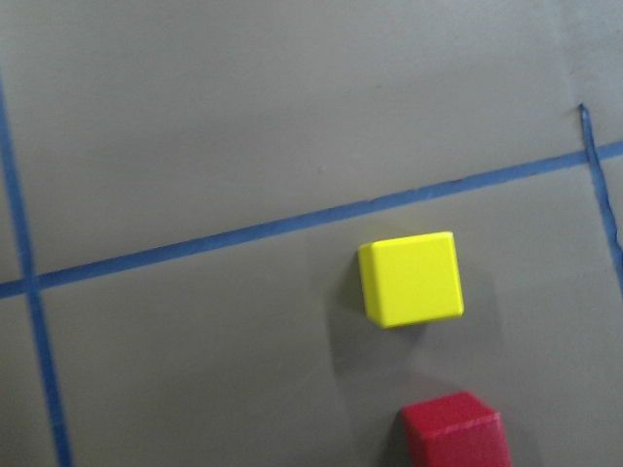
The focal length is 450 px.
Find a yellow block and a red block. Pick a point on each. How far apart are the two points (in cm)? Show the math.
Yellow block: at (410, 272), depth ≈ 26.6 cm
Red block: at (453, 430), depth ≈ 26.3 cm
Gap across the image ≈ 9.5 cm
Depth gap = 26.6 - 26.3 = 0.3 cm
Total distance = sqrt(gap across the image^2 + depth gap^2) = sqrt(9.5^2 + 0.3^2) = 9.5 cm
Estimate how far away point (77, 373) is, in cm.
30.0
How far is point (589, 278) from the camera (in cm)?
32.3
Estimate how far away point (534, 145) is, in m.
0.326
